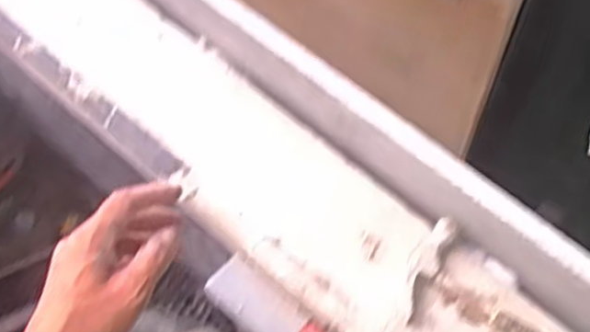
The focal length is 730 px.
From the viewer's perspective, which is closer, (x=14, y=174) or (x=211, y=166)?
(x=211, y=166)

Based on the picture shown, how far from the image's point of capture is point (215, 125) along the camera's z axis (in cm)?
85.2

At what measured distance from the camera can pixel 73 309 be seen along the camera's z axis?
19.18 inches

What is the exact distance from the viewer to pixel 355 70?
3.566 ft

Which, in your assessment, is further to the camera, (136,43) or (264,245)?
(136,43)

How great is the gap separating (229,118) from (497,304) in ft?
1.196

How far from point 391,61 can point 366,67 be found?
0.166ft

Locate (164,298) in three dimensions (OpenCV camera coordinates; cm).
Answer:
(-31.5, 31.9, 176.5)

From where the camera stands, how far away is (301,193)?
2.632ft

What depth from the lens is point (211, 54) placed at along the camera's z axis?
892mm

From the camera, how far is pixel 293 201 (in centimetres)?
79.9

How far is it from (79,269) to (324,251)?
32.9 cm

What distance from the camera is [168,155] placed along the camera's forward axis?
0.834 metres

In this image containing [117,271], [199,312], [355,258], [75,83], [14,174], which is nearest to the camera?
[117,271]

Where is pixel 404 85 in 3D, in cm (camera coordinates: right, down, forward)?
(15.6, -11.5, 103.9)

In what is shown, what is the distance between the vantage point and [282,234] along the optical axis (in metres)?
0.785

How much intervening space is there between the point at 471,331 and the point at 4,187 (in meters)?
1.731

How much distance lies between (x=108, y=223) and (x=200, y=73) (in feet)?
1.277

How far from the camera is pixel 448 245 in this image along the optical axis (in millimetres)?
745

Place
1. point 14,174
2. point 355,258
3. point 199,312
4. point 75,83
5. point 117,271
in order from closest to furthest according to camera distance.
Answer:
point 117,271 → point 355,258 → point 75,83 → point 199,312 → point 14,174

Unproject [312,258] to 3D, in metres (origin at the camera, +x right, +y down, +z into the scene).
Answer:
(0.019, 0.098, 0.769)

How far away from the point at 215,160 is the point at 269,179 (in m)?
0.067

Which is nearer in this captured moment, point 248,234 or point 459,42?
point 248,234
